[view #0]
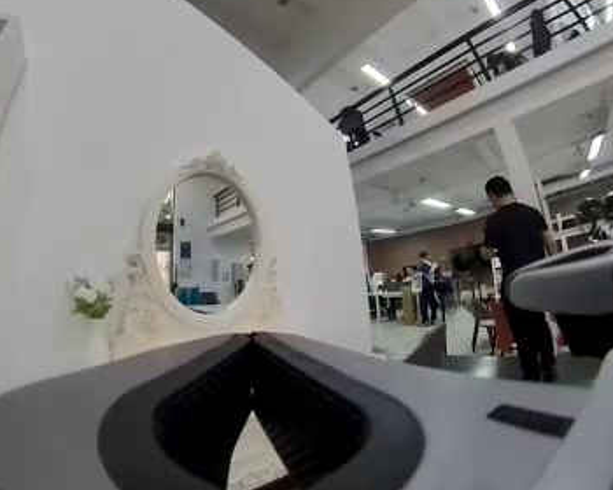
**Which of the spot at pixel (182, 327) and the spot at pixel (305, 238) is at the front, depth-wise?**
The spot at pixel (182, 327)

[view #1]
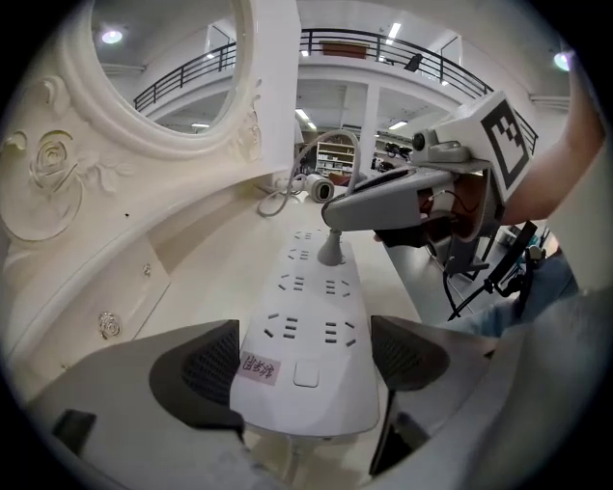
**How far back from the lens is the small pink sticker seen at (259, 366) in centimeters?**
6.9 cm

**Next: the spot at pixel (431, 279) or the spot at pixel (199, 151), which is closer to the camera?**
The spot at pixel (199, 151)

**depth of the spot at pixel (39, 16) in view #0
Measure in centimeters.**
48.4 cm

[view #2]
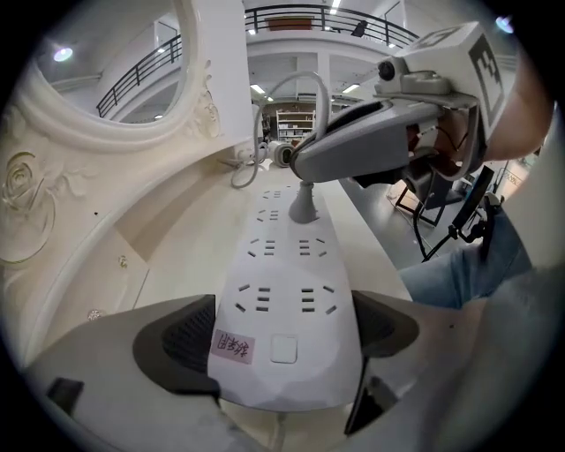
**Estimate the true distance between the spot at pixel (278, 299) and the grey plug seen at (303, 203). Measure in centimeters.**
8.7 cm

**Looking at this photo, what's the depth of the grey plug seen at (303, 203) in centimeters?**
12.6 cm

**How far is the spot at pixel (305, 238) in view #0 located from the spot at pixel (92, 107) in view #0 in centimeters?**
115.1 cm

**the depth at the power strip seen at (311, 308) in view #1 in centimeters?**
10.8 cm

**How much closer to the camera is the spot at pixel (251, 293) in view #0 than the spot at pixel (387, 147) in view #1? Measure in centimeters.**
118.0 cm

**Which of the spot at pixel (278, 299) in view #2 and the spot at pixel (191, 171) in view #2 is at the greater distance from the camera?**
The spot at pixel (191, 171) in view #2

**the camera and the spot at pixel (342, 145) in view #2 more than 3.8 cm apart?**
Yes

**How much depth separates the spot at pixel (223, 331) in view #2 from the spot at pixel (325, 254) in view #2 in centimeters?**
3.7 cm

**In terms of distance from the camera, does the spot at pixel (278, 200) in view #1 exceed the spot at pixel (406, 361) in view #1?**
Yes

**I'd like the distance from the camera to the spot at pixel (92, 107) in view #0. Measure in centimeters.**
69.7 cm

